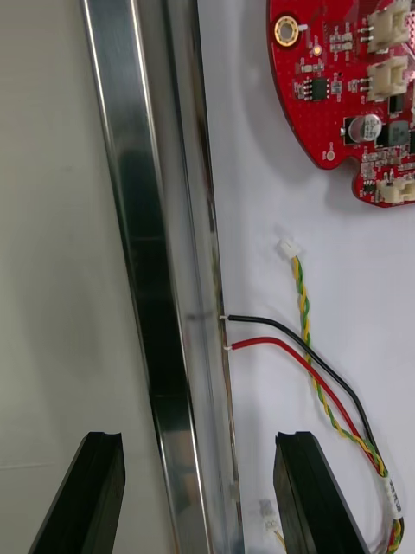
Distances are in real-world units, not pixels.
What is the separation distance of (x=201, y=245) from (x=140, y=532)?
0.133 metres

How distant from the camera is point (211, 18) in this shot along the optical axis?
90mm

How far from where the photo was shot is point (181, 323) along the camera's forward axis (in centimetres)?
8.4

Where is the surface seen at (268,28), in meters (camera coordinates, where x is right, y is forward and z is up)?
(0.016, 0.078, 0.057)

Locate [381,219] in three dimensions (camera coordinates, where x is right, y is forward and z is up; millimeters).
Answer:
(58, 109, 18)

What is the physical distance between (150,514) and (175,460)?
0.234 ft

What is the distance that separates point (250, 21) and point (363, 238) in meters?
0.072

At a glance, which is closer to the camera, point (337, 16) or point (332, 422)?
point (337, 16)

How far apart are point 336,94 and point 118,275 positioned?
0.081m

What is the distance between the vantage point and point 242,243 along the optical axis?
4.29 inches

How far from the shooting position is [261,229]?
108 millimetres

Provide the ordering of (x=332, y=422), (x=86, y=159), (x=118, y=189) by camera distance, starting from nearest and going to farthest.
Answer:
(x=118, y=189)
(x=86, y=159)
(x=332, y=422)

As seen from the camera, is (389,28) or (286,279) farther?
(286,279)

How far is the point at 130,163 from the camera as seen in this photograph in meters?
0.073

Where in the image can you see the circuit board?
(349, 86)

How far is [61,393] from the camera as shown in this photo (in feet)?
0.407

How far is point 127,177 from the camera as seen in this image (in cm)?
7.4

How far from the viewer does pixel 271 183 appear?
0.104 meters
